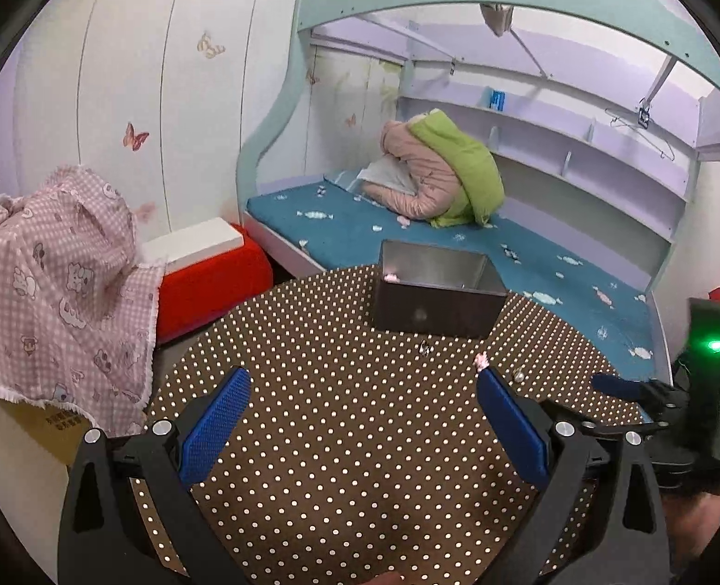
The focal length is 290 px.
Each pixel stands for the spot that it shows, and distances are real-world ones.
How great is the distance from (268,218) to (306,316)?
1.02 m

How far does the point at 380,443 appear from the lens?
211mm

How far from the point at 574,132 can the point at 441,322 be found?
5.039 feet

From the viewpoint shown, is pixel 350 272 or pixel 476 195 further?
pixel 476 195

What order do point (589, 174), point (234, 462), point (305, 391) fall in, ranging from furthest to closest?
point (589, 174) → point (305, 391) → point (234, 462)

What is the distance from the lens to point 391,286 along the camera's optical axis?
0.929ft

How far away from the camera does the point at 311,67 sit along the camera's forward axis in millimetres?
1144

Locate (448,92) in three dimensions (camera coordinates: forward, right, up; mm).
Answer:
(1426, 561, 1279)

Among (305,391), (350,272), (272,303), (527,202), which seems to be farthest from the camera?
(527,202)

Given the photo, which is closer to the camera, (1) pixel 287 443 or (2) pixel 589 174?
(1) pixel 287 443

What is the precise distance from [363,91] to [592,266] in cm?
170.5

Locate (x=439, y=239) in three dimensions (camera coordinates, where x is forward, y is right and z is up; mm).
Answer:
(1184, 345, 229)

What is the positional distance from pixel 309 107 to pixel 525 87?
124.4 cm

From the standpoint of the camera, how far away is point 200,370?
245mm

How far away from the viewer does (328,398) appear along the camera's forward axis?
24.3cm

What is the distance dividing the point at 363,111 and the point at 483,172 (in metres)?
0.88

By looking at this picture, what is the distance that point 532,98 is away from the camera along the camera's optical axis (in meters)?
1.09

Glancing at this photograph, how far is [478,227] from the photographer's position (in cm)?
136.0

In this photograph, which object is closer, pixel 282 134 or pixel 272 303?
pixel 272 303

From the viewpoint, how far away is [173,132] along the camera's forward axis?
89.5cm

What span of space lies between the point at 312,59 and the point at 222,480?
1679mm

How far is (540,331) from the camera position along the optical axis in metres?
0.34

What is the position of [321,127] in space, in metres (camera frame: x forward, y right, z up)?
(1.417, -0.220, 0.941)
